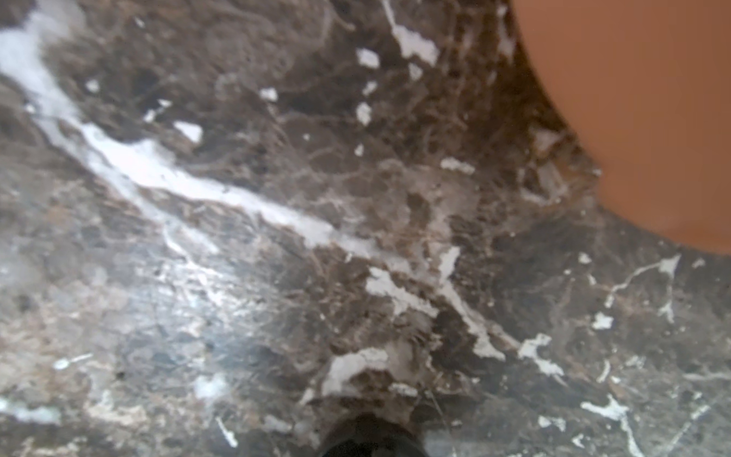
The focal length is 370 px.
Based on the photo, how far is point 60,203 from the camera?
8.5cm

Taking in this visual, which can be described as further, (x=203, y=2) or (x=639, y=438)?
(x=639, y=438)

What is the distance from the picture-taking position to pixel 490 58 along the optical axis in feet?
0.274

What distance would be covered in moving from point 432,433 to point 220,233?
0.249 ft

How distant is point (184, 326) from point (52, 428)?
47 millimetres

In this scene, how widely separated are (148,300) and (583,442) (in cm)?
12.5

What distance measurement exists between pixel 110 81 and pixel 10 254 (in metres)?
0.046

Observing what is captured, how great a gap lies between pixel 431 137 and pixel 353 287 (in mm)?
38

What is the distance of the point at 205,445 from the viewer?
0.318 ft

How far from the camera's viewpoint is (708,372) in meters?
0.099

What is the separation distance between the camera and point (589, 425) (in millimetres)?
101

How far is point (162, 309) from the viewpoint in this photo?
90 mm

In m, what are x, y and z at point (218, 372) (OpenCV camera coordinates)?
(-0.038, 0.035, 0.094)

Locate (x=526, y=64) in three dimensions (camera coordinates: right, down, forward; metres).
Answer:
(0.036, -0.034, 0.084)

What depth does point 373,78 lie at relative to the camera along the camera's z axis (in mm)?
83

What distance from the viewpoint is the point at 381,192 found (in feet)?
0.287

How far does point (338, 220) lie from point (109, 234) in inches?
2.12

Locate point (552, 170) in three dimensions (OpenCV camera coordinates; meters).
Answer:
(0.045, -0.013, 0.088)

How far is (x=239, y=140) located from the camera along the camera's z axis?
3.33 inches
